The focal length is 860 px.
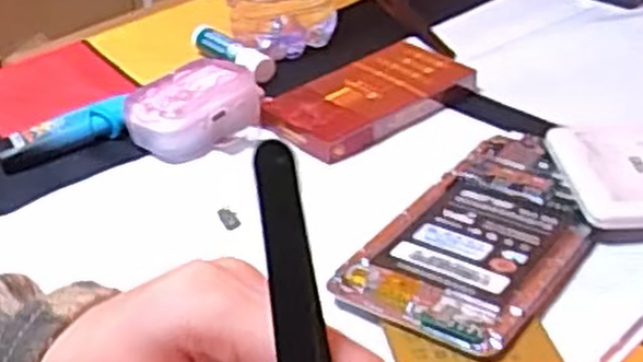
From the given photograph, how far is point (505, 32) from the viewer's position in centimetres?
53.0

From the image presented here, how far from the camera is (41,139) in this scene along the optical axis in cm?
44.1

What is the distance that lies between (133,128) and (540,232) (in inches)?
8.21

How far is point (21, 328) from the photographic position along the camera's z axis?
213 millimetres

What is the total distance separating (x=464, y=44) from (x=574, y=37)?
6.3cm

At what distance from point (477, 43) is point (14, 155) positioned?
27.4 cm

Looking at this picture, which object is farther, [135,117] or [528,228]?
[135,117]

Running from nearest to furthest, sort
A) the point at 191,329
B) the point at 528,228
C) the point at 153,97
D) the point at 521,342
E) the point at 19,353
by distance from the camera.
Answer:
the point at 191,329
the point at 19,353
the point at 521,342
the point at 528,228
the point at 153,97

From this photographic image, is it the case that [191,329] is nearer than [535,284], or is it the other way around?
[191,329]

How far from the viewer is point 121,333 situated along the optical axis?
0.188 metres

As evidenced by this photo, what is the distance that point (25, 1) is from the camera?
1280mm

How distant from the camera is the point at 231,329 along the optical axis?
7.21 inches

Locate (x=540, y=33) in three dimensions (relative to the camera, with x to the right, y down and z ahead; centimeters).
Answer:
(12.5, -8.4, 51.8)

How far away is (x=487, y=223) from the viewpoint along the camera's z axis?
359 millimetres

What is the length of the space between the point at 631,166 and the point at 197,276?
9.57 inches

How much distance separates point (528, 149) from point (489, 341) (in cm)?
13.1

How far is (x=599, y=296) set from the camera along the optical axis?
346 millimetres

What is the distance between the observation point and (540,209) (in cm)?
36.6

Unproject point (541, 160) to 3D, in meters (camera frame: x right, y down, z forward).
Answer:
(0.096, -0.008, 0.391)

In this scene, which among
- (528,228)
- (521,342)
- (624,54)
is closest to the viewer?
(521,342)

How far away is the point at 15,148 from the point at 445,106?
0.736 ft

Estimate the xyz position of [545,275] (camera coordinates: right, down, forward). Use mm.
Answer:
(82, 35, 325)
